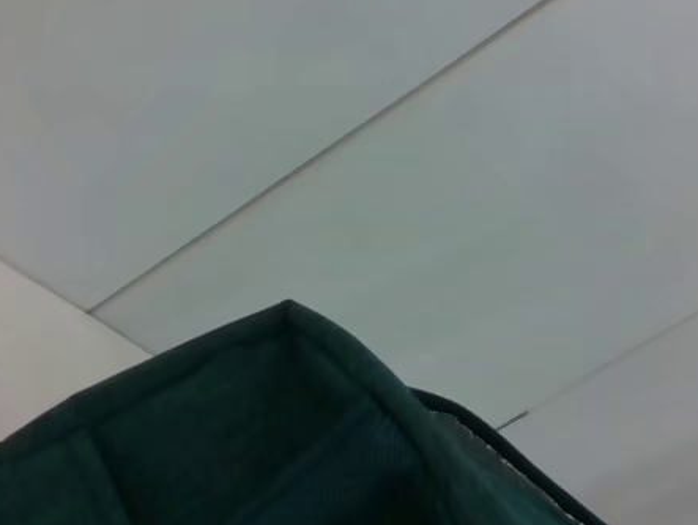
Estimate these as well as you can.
camera distance: the spot at pixel 24,257 less than the spot at pixel 25,0? True or false?
False.
camera distance: the spot at pixel 686,327 less than the spot at pixel 122,134? True or false?
False.
Give me the depth of the spot at pixel 180,237. In millimeters, please.
507
Checking: how far is the spot at pixel 257,208 from my camera right now? In millimeters, please.
510
Estimate the distance between the camera and the spot at pixel 41,164. In millimeters, please.
445
Estimate the distance that separates the spot at pixel 41,164 and the spot at pixel 25,0. In millimeters, please.
86
